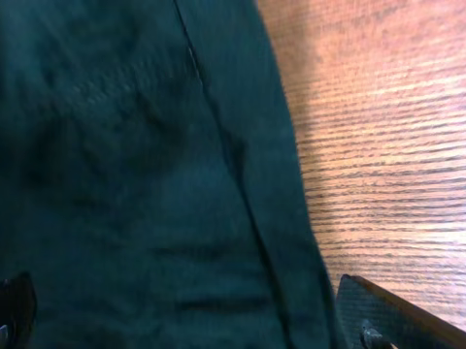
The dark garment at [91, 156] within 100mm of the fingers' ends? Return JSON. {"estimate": true}
